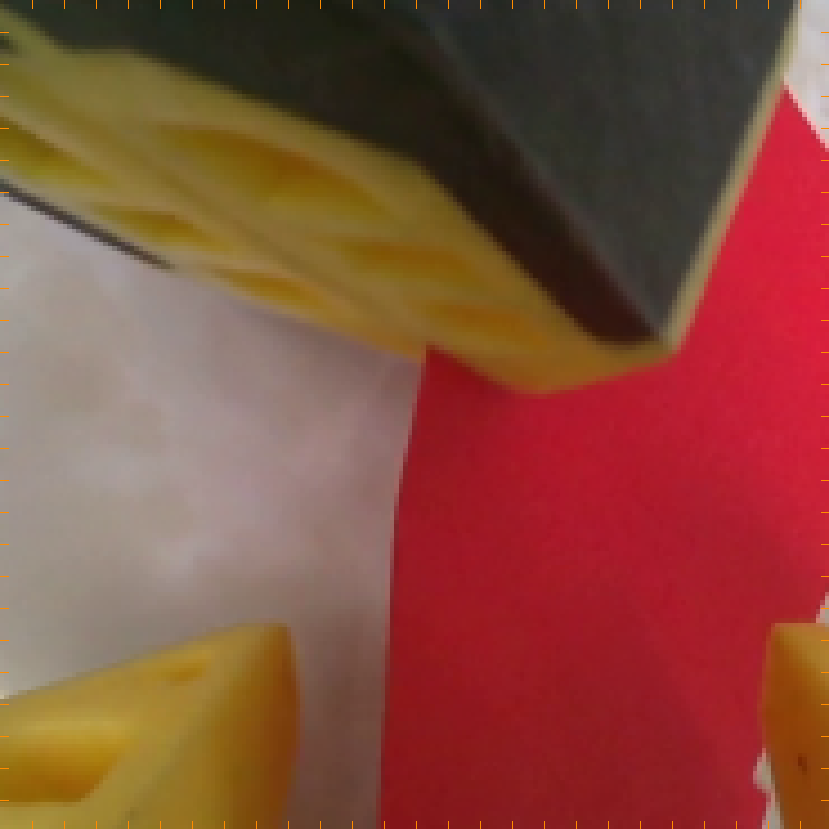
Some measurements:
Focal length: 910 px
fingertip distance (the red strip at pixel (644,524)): 49 millimetres
